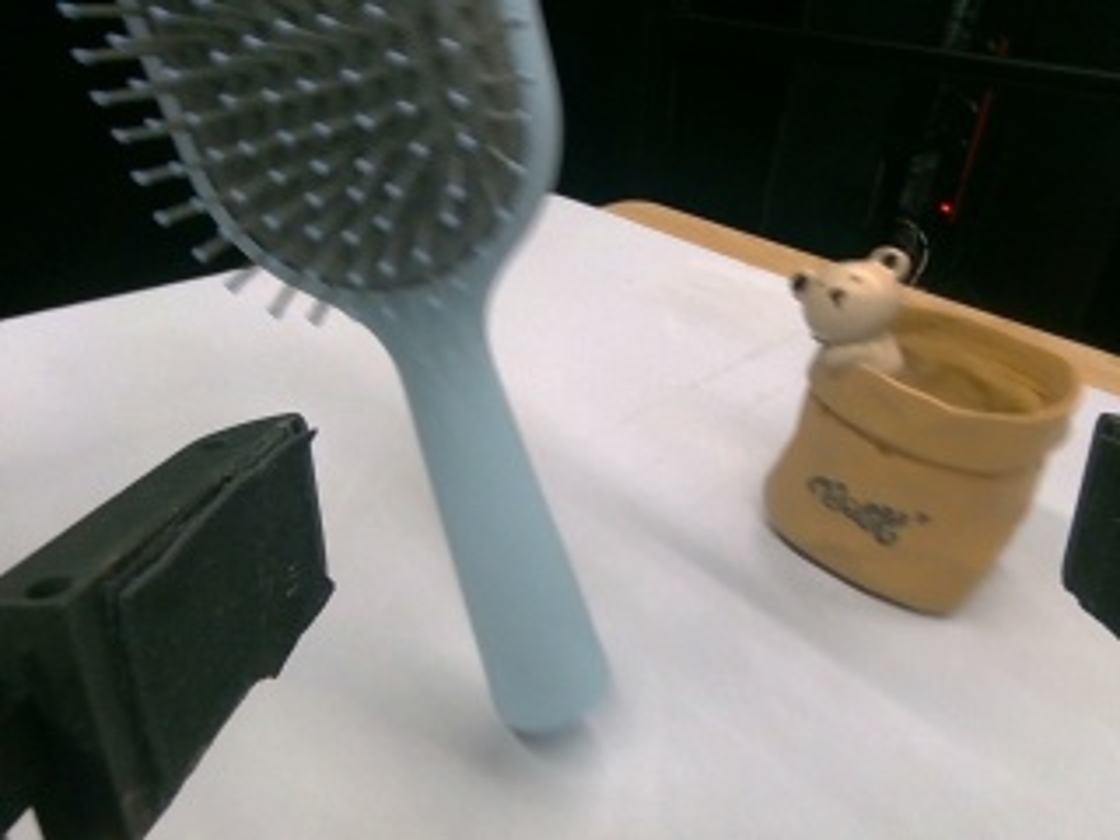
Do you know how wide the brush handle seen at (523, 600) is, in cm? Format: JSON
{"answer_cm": 2.4}
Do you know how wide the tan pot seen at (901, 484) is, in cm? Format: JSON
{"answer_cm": 7.2}
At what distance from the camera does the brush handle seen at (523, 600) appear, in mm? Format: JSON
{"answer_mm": 177}
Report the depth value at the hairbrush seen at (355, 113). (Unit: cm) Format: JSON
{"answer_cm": 13.4}
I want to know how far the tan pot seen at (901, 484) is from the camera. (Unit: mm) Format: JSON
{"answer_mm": 223}
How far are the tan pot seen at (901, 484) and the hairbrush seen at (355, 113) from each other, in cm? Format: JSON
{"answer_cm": 17.3}
